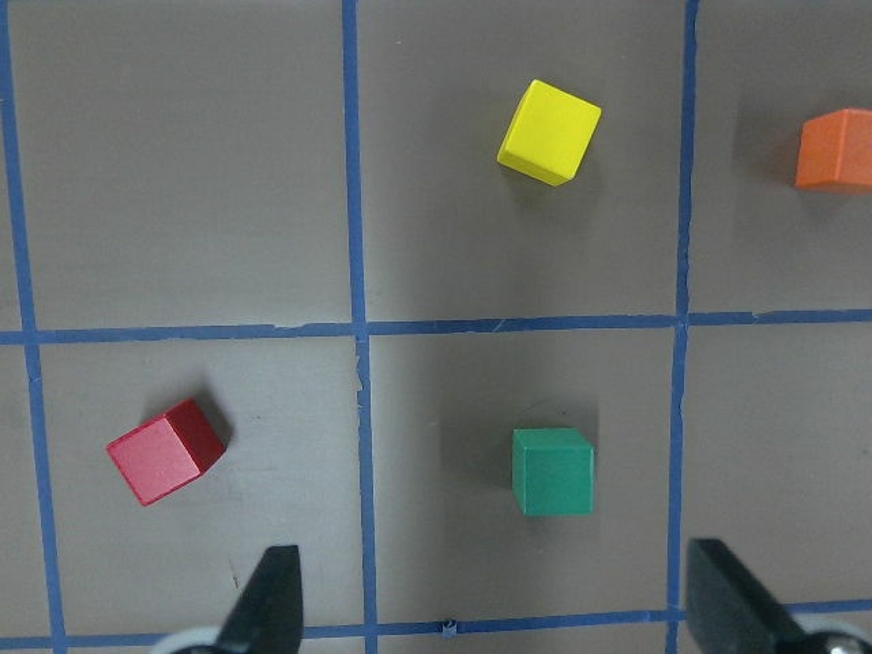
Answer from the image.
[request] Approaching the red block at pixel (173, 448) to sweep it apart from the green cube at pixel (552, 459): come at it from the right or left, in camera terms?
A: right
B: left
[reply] A
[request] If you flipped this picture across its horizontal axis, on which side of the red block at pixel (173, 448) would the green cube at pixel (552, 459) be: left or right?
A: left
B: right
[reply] B
